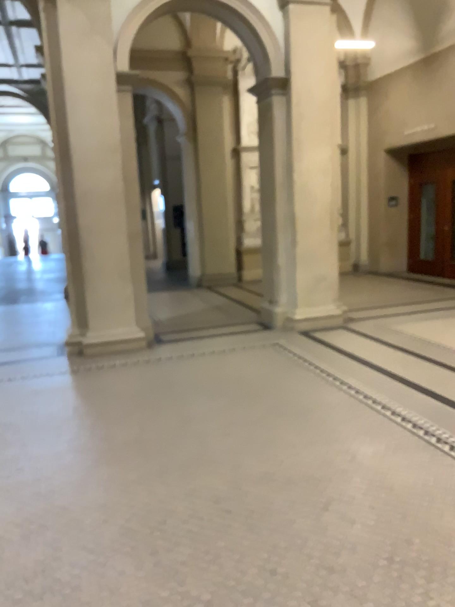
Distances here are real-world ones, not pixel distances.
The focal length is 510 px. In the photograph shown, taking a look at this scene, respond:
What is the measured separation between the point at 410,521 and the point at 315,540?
1.65ft

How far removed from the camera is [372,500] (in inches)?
108

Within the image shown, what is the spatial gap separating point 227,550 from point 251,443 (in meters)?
1.12

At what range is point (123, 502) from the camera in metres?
2.83

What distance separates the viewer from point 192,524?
2617 mm

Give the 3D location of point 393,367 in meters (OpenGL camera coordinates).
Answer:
(1.58, -0.67, -4.86)

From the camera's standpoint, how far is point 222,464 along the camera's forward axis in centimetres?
322

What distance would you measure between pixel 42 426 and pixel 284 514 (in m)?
2.11

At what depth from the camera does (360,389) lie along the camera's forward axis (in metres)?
4.39

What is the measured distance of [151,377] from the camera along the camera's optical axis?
16.2 feet

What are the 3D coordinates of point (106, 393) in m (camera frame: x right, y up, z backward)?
(-1.06, -0.86, -4.56)

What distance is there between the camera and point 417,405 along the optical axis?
13.0 feet

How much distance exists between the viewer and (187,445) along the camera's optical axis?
3496 millimetres

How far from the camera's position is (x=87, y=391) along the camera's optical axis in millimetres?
4641

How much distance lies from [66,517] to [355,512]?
1.51 meters

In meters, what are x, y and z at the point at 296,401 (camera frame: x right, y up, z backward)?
(0.57, -0.85, -4.22)

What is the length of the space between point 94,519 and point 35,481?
624 millimetres
